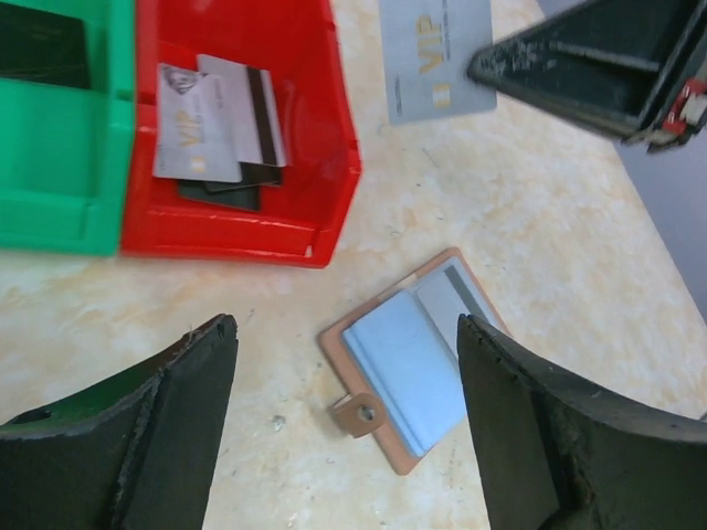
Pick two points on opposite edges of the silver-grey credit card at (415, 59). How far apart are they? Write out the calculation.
Real span ≈ 4.3 cm
Edge pixels: (383, 62), (471, 56)
Span in pixels = √((471 − 383)² + (62 − 56)²) = 88 px
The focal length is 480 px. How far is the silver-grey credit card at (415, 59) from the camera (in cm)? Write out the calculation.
Depth = focal length × real span ÷ span in pixels = 480 × 4.3 ÷ 88 = 23.5 cm
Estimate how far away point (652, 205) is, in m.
0.677
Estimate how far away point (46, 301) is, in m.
0.235
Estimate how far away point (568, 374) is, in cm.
9.7
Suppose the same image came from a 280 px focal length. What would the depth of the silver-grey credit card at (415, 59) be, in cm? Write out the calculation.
Depth = focal length × real span ÷ span in pixels = 280 × 4.3 ÷ 88 = 13.7 cm
